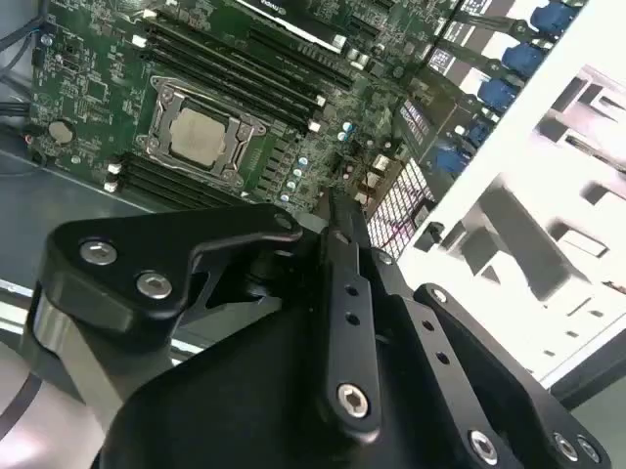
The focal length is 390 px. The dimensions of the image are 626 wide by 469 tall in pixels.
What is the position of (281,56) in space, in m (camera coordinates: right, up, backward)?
(-0.024, 0.139, -0.306)

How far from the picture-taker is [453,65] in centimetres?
24.9

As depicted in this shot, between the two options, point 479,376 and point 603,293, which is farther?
point 603,293

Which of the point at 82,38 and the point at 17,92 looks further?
the point at 17,92

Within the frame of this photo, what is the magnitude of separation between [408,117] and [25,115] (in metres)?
0.33

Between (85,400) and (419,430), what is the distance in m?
0.06

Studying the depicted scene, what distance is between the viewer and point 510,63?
19.2cm

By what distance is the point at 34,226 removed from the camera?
30.3 centimetres

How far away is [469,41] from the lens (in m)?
0.24

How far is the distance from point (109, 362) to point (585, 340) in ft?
1.90

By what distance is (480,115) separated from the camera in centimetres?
20.7

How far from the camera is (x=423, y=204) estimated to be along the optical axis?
22.8cm

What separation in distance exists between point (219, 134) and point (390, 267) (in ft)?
0.83

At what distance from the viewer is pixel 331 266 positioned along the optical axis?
101 millimetres

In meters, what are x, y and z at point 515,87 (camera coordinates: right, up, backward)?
(0.099, 0.070, -0.187)

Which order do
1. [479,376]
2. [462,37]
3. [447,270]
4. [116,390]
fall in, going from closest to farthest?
[116,390] → [479,376] → [462,37] → [447,270]

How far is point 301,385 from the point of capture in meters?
0.07

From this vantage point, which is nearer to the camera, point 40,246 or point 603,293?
point 40,246

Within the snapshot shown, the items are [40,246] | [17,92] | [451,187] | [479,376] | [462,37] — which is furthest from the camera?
[17,92]

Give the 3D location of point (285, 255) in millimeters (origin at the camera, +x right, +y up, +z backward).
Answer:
(-8, -7, -115)

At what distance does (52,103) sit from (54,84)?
17mm

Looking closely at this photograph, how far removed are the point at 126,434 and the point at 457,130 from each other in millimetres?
219

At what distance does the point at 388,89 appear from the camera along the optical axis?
318 millimetres
